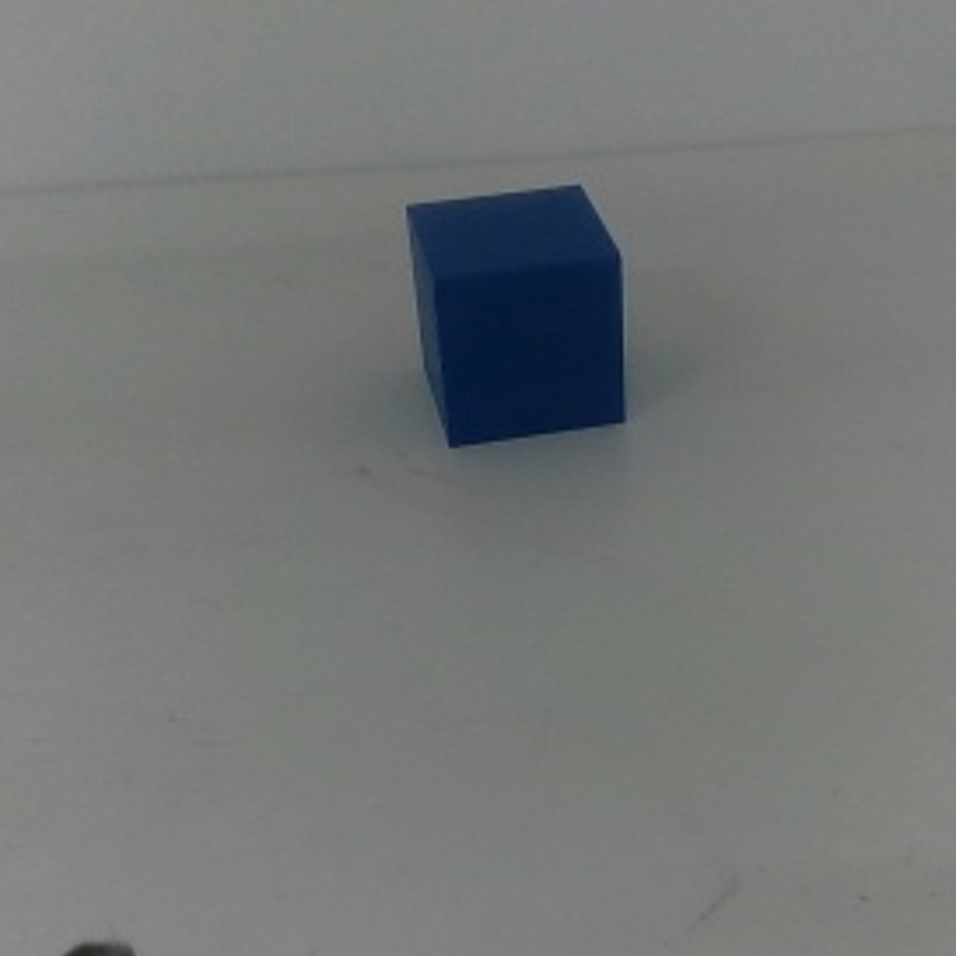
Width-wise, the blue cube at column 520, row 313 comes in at 5.4 cm.
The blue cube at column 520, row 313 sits 42.5 cm from the camera.
